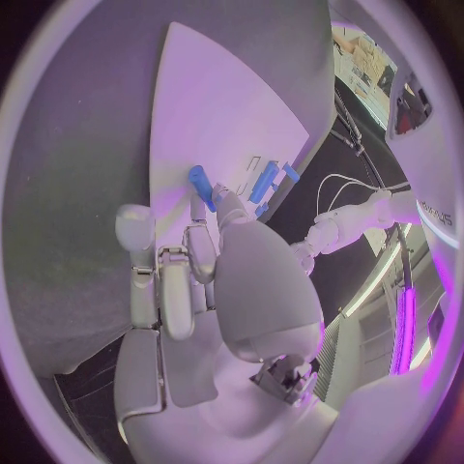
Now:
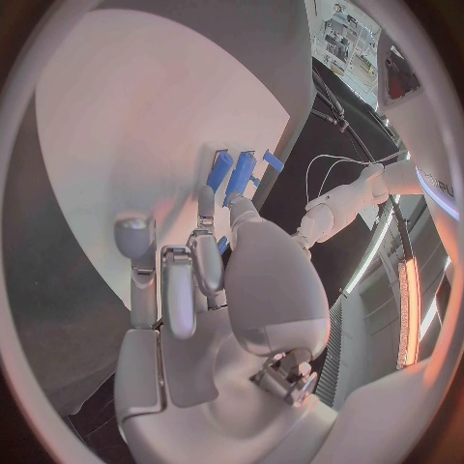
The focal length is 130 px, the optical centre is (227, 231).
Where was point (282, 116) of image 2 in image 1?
[302, 134]
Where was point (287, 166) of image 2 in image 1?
[303, 179]
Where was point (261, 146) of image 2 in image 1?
[282, 158]
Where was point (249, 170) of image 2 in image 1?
[272, 177]
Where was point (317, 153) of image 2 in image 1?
[331, 172]
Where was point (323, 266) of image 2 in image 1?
[325, 282]
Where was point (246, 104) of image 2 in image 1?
[277, 126]
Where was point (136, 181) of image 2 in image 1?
[203, 164]
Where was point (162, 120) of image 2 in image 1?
[228, 130]
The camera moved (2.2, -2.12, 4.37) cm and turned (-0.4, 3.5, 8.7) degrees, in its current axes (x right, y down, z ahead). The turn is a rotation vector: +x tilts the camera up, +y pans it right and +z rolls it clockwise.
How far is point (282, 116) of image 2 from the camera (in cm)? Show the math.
In image 1: (302, 134)
Lens distortion: too large to triangulate
Estimated depth ≈ 21.5 cm
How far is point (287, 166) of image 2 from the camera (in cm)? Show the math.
In image 1: (303, 179)
Lens distortion: too large to triangulate
Estimated depth ≈ 70.6 cm
